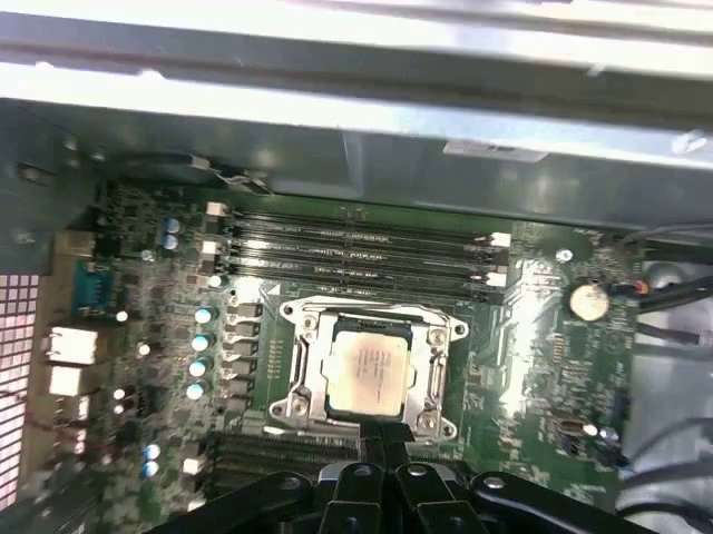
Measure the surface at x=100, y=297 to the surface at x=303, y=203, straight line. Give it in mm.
126
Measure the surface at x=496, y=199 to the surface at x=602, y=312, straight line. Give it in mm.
95
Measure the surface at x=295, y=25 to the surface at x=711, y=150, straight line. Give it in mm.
93
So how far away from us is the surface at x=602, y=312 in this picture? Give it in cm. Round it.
24
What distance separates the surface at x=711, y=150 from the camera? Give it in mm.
93
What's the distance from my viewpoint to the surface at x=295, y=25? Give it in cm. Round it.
9
